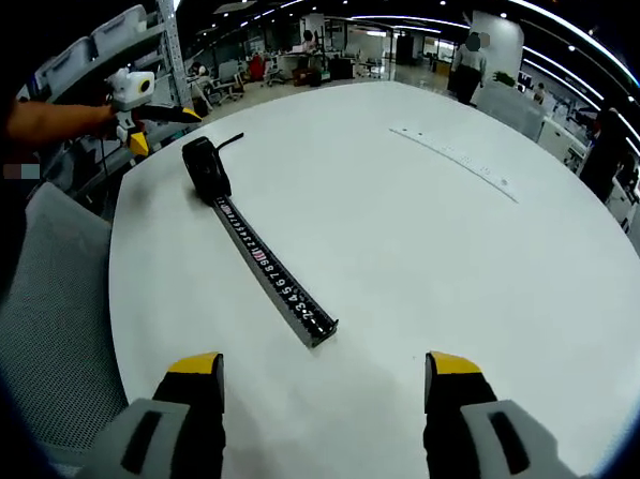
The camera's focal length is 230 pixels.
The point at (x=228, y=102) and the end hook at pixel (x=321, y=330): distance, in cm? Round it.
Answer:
465 centimeters
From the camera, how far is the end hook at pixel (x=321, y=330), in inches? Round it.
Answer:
6 inches
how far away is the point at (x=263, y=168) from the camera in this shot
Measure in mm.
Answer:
338 millimeters
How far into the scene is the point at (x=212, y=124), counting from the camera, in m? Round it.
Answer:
0.55 meters
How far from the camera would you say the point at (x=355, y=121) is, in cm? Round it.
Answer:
46 centimeters
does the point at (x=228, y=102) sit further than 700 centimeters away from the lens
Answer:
Nope
